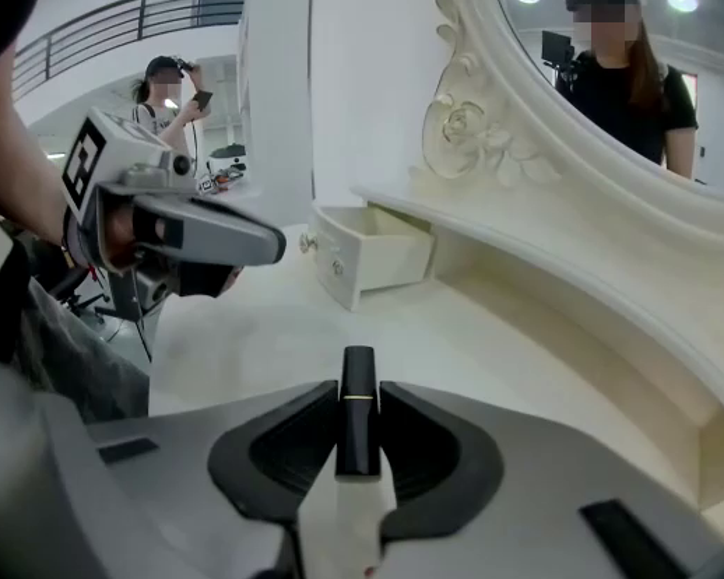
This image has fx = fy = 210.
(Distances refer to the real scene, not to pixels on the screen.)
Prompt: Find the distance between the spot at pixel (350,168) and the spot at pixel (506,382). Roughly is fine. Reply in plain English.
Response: The spot at pixel (506,382) lies at a distance from the spot at pixel (350,168) of about 65 cm.

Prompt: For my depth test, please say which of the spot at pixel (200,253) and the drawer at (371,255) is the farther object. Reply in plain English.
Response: Between the spot at pixel (200,253) and the drawer at (371,255), the one lying at greater depth is the drawer at (371,255).

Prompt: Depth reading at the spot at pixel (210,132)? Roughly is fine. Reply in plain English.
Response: The spot at pixel (210,132) lies at roughly 246 cm from the camera.

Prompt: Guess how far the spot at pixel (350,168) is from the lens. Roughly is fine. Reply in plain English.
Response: The depth of the spot at pixel (350,168) is 59 cm.

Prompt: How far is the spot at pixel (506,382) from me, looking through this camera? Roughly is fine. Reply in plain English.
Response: The scene depth at the spot at pixel (506,382) is 14 cm.

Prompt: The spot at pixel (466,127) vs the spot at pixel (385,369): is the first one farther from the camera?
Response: Yes.

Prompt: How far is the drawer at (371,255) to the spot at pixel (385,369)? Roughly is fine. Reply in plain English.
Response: The vector from the drawer at (371,255) to the spot at pixel (385,369) has a length of 10 cm.

